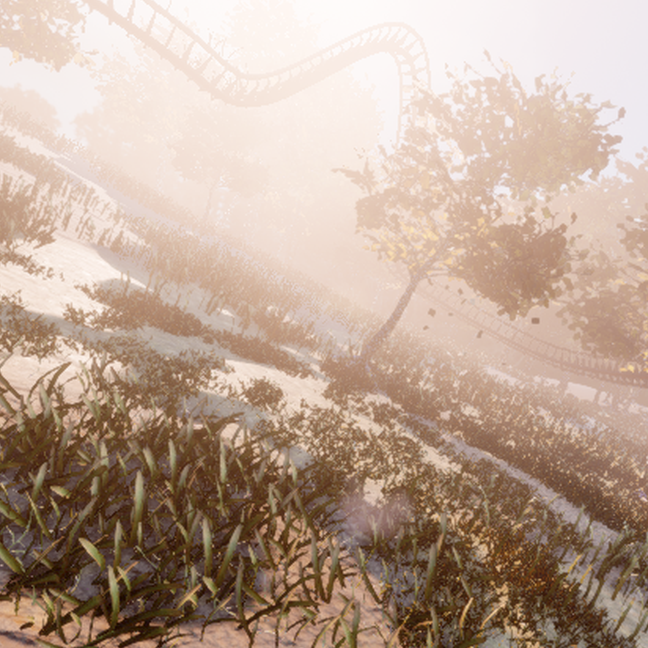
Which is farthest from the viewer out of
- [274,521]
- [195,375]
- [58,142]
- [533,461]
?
[58,142]

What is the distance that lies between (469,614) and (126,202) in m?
37.9

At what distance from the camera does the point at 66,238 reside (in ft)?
69.0

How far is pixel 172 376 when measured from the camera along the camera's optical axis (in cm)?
1214

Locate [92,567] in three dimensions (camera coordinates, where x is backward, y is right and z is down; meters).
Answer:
(-5.09, -2.39, 2.54)

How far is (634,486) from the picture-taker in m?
25.7

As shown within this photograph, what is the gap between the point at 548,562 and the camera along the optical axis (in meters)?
10.1

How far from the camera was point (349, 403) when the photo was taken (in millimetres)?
17558

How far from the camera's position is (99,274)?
18820 millimetres

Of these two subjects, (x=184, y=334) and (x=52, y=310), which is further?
(x=184, y=334)

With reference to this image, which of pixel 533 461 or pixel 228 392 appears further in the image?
pixel 533 461

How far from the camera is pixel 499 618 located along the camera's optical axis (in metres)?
7.09

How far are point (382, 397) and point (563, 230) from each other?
31.7 ft

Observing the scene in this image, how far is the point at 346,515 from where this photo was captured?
8.62m

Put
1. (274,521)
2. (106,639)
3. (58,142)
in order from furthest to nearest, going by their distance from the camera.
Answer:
(58,142) → (274,521) → (106,639)

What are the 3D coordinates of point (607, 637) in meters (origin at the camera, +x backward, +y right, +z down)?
(-7.31, 4.65, 5.13)

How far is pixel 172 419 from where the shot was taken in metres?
9.53

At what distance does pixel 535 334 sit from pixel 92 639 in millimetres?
80372

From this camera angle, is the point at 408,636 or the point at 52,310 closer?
the point at 408,636

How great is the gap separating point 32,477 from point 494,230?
20768 millimetres

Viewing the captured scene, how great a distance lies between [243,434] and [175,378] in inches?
111

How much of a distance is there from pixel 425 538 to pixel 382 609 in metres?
2.88

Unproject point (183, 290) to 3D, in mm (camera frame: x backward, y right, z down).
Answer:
(-22500, -5960, -1275)
